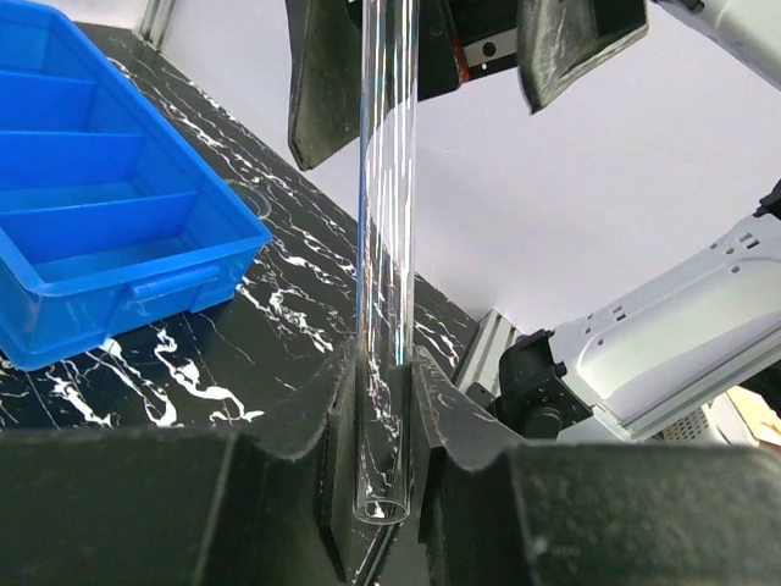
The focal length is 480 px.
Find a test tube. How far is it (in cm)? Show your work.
Position in the image: (388, 86)
Edges: (357, 261), (412, 262)
Span in pixels = sqrt((412 - 357)^2 + (262 - 261)^2) = 55 px
Real span ≈ 1.4 cm
Distance = focal length * real span / span in pixels = 480 * 1.4 / 55 = 12.2 cm
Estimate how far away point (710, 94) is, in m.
0.576
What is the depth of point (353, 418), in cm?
11.9
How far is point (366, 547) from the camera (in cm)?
36.7
